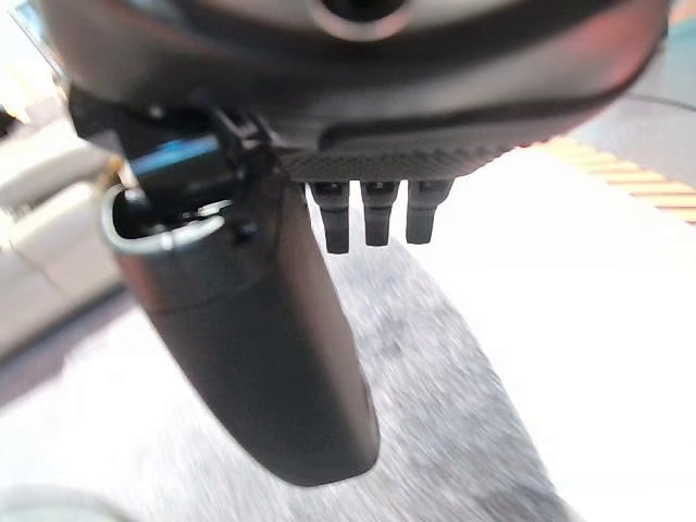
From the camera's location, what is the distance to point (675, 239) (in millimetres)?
433

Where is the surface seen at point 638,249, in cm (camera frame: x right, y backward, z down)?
(40.3, -44.5, -2.8)

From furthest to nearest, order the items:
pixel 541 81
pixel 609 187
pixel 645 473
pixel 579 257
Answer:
1. pixel 609 187
2. pixel 579 257
3. pixel 645 473
4. pixel 541 81

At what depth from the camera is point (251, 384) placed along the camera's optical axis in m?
0.062

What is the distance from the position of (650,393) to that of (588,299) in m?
0.130

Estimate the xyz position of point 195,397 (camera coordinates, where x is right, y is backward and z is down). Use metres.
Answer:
(-0.259, -0.559, 0.219)

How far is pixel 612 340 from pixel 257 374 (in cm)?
45.5

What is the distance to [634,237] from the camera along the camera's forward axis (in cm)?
46.2

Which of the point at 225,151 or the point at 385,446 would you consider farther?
the point at 385,446

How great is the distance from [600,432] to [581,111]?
38.6 cm

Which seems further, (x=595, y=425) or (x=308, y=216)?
(x=595, y=425)

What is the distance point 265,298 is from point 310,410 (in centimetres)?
2.9

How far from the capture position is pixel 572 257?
1.569 feet

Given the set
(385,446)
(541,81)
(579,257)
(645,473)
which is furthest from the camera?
(579,257)

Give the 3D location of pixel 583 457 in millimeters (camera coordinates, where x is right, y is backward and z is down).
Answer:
(227, -308, 179)

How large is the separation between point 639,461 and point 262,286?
406 millimetres

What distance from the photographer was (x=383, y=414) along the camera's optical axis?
0.413 m

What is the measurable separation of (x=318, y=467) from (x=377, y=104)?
0.079 metres

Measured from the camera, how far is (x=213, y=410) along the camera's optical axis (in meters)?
0.068

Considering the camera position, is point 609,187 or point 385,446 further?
point 609,187

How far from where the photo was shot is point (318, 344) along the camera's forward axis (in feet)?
0.212

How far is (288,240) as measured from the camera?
0.190ft

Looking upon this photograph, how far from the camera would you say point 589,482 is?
0.961 ft
